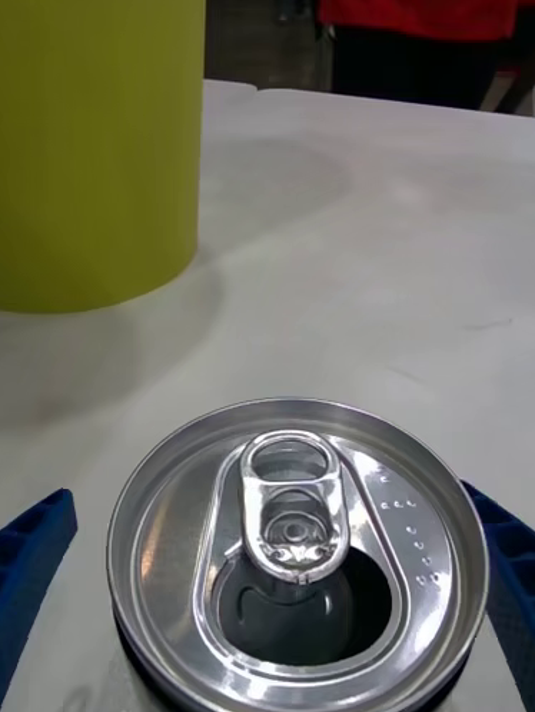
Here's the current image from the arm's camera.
[request] Distance of the spot at pixel (356,389) from camera < 6 inches? Answer yes or no.
[reply] no
[request] what is distance of the spot at pixel (86,505) to the camera
Report lengths in inches. Roughly is fine.
[reply] 8
[request] If you measured straight from the spot at pixel (126,167) to the spot at pixel (356,389) with a ruler, what would you get in inches? Roughly is fine.
[reply] 6
[request] The spot at pixel (213,182) is how far from the camera in inches? Roughly is fine.
[reply] 18
